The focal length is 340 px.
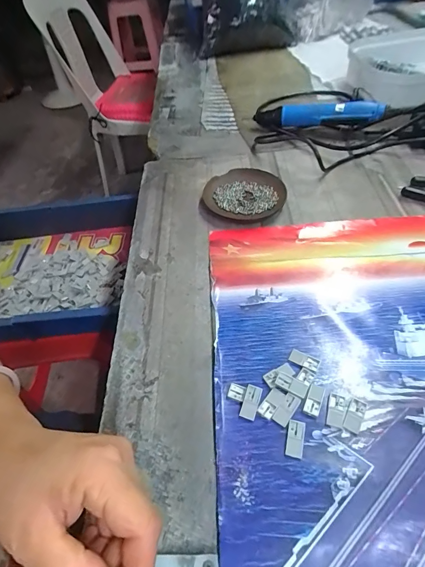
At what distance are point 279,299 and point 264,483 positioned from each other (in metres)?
0.180

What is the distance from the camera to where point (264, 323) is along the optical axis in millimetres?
356

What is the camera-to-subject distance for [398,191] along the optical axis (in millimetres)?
480

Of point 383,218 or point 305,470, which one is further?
point 383,218

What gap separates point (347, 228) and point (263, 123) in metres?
0.306

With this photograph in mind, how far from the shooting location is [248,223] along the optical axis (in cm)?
45.7

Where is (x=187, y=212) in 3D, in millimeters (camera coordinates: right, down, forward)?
(-37, -103, 488)

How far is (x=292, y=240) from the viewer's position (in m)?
0.433

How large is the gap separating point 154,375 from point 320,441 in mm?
158

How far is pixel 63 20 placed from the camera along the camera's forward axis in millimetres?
1308

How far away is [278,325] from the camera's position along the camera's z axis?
353 millimetres

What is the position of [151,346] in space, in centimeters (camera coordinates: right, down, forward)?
(-6.2, 6.5, 34.8)

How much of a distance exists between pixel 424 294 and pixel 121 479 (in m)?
0.346

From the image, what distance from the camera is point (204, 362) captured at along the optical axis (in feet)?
1.092

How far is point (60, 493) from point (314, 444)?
19.4 cm

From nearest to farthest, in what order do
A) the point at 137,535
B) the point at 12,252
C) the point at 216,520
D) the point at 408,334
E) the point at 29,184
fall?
the point at 137,535, the point at 216,520, the point at 408,334, the point at 12,252, the point at 29,184

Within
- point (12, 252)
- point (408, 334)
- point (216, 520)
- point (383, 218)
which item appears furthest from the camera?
point (12, 252)

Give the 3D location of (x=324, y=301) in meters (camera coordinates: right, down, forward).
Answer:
(0.121, 0.020, 0.366)

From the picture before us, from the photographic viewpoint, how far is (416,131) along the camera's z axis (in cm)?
52.4

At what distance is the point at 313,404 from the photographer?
296 mm

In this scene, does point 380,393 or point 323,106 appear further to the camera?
point 323,106

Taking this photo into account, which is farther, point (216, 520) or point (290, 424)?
point (290, 424)

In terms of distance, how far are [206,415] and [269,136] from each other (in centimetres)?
48.2
